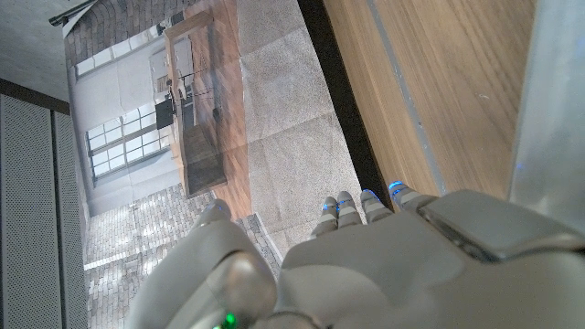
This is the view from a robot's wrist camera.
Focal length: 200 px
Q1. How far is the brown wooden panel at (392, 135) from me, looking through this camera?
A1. Around 34.5 cm

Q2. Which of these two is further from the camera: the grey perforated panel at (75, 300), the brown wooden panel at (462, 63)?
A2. The grey perforated panel

